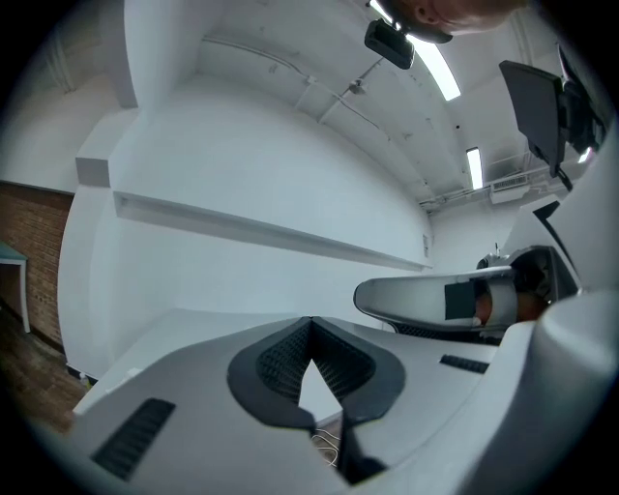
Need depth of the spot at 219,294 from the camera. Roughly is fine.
around 1.0 m
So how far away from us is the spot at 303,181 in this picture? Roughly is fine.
around 1.3 m
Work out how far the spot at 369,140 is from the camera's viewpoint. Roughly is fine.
around 1.8 m
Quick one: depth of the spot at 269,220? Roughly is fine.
around 1.1 m
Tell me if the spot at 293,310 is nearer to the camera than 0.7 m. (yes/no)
no
